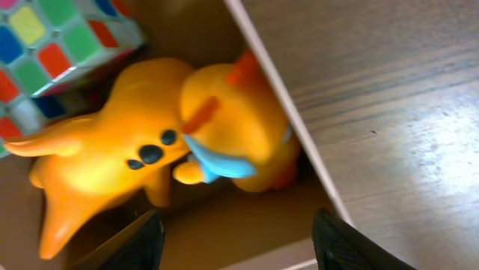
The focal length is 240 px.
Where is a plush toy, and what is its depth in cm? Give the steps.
Pixel: (240, 137)
Endpoints: (181, 115), (288, 125)
Size in pixels = sqrt((288 - 181)^2 + (125 - 115)^2) = 107 px
Real size: about 5.6 cm
Depth = focal length * real size / size in pixels = 240 * 5.6 / 107 = 12.6 cm
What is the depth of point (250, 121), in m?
0.118
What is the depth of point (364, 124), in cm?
17.8
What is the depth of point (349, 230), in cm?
7.3
